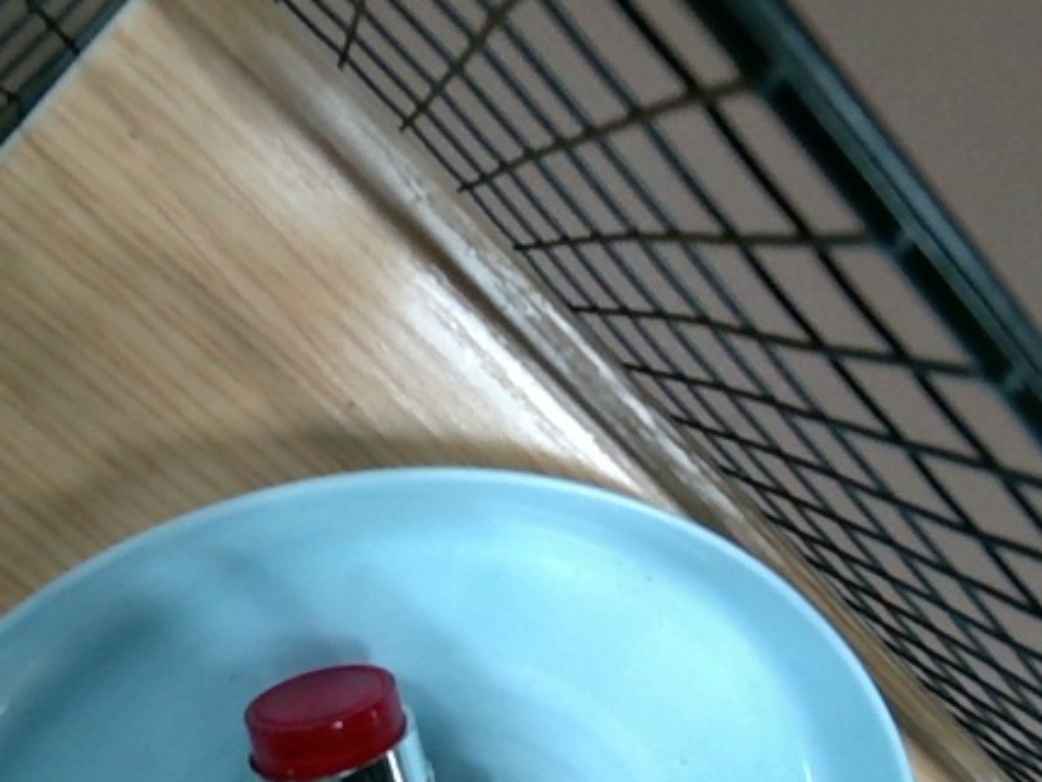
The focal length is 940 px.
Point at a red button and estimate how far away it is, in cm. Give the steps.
Position in the image: (329, 720)
Opposite edges: (251, 741), (399, 704)
Size in pixels = sqrt((399 - 251)^2 + (741 - 704)^2) = 153 px
Actual size ≈ 2.2 cm
Depth = focal length * actual size / size in pixels = 940 * 2.2 / 153 = 13.5 cm
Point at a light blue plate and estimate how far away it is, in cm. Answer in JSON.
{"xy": [615, 678], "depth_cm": 16.4}
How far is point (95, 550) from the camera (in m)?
0.145
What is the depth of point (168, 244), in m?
0.135
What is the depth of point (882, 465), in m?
0.137
